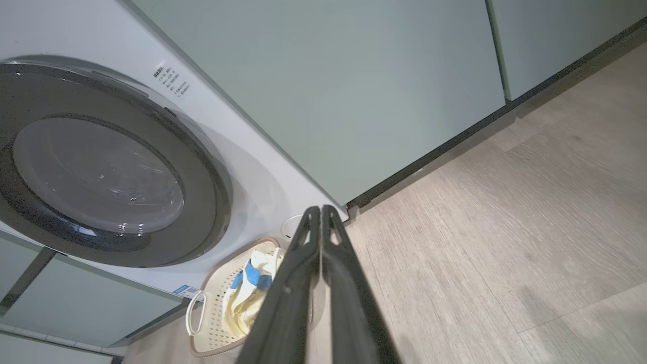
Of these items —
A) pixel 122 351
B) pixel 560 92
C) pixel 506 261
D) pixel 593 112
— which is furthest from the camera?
pixel 122 351

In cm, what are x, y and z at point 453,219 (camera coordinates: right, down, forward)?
(27.9, 8.0, 52.7)

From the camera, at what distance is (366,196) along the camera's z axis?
62.5 centimetres

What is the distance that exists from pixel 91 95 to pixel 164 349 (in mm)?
964

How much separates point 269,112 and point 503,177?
0.50 meters

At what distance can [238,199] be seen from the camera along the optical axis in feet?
1.81

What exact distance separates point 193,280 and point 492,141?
89.6cm

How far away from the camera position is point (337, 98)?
43.9cm

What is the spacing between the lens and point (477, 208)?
510 mm

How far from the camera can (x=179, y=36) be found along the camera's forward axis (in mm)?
339

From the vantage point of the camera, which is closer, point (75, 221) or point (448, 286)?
point (448, 286)

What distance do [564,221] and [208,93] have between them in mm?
633

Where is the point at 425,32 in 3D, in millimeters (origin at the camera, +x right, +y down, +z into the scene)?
(166, -243, 392)

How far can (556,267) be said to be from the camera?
0.38m

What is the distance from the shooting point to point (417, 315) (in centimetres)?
45.8

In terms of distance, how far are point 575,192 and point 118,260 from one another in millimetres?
965

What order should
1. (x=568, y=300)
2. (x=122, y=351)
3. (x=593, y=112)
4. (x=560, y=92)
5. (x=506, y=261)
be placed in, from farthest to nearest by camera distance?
1. (x=122, y=351)
2. (x=560, y=92)
3. (x=593, y=112)
4. (x=506, y=261)
5. (x=568, y=300)

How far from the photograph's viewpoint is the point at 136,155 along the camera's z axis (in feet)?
1.52

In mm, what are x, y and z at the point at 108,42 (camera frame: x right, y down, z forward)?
(-297, -194, 327)

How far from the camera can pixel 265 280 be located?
0.57m

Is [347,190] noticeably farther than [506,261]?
Yes

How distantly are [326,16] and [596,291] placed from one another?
21.97 inches

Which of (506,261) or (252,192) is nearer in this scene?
(506,261)
